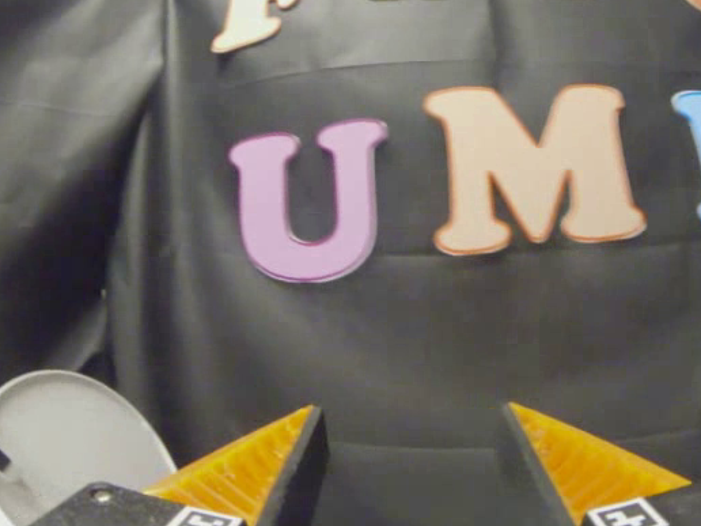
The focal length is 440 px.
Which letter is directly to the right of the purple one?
The letter M
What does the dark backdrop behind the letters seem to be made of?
Cloth or plastic sheeting
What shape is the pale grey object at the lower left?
Round, like a disc
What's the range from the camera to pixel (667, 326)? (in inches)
21.6 in
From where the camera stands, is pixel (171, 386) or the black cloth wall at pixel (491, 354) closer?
the black cloth wall at pixel (491, 354)
